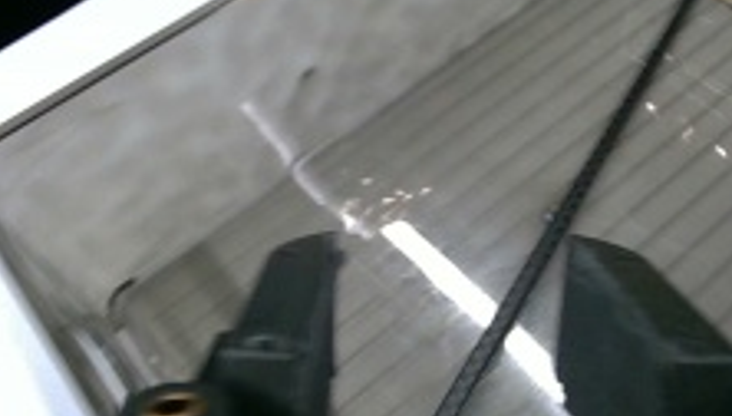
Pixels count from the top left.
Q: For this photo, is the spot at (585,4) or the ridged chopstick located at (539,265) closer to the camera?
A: The ridged chopstick located at (539,265).
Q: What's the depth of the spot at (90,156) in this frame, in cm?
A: Roughly 19.4 cm.
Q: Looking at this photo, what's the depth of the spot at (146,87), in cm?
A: Roughly 19.3 cm.
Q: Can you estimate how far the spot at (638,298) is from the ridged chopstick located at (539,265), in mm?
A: Roughly 133 mm.
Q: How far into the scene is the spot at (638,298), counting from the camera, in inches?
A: Roughly 3.1 in.
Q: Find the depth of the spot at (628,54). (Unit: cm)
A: Roughly 25.3 cm.
